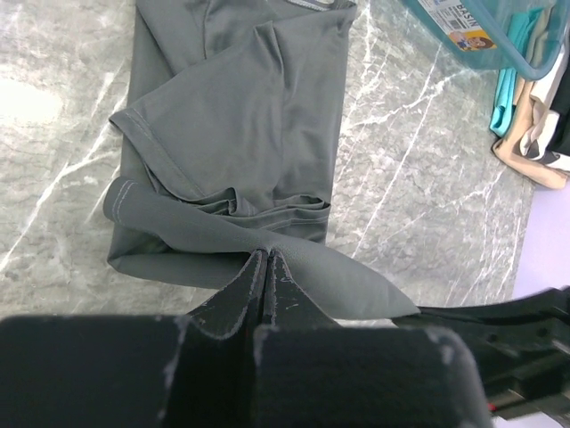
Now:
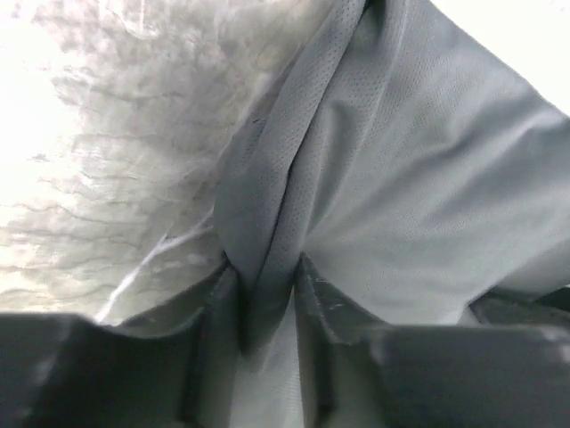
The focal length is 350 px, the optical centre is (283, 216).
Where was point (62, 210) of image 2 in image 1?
[4, 145]
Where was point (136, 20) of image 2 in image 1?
[35, 49]
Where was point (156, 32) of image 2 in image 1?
[46, 54]
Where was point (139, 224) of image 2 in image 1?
[50, 155]
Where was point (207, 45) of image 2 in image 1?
[74, 59]
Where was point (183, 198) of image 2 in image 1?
[74, 140]
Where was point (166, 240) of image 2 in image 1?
[68, 166]
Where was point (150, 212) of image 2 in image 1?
[56, 148]
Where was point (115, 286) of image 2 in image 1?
[39, 196]
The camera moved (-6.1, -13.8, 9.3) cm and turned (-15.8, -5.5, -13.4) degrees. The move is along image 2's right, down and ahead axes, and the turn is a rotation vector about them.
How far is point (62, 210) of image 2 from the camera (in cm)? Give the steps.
Same point in image 1: (4, 145)
Lens distortion: small
With the camera's turn undone = (4, 145) rotated by (15.8, 5.5, 13.4) degrees = (61, -20)
Disparity in y = -20 - 210 = -230 px
Pixels from centre = -20 - 216 = -236 px
Depth = (focal length · move down - pixels from centre · move ahead) / disparity = (350 · (-13.8) - (-236) · 9.3) / (-230) = (-4830 - (-2194.8)) / (-230) = -2635.2 / (-230) = 11.5 cm
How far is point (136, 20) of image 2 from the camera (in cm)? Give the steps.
Same point in image 1: (35, 49)
Lens distortion: small
With the camera's turn undone = (35, 49) rotated by (15.8, 5.5, 13.4) degrees = (98, -137)
Disparity in y = -137 - 20 = -157 px
Pixels from centre = -137 - 216 = -353 px
Depth = (focal length · move down - pixels from centre · move ahead) / disparity = (350 · (-13.8) - (-353) · 9.3) / (-157) = (-4830 - (-3282.9)) / (-157) = -1547.1 / (-157) = 9.9 cm
